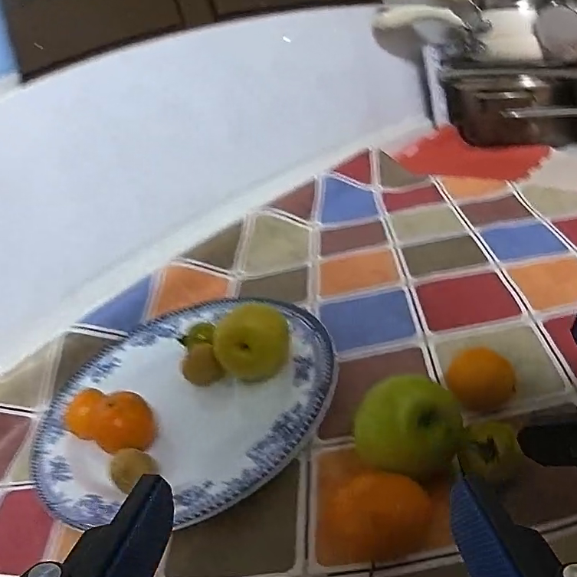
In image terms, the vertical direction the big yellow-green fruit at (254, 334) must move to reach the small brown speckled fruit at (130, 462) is down.
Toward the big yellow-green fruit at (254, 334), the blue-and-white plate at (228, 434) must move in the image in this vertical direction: up.
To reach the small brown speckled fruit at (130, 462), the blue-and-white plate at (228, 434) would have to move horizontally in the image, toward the left.
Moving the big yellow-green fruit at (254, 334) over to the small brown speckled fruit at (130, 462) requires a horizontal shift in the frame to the left.
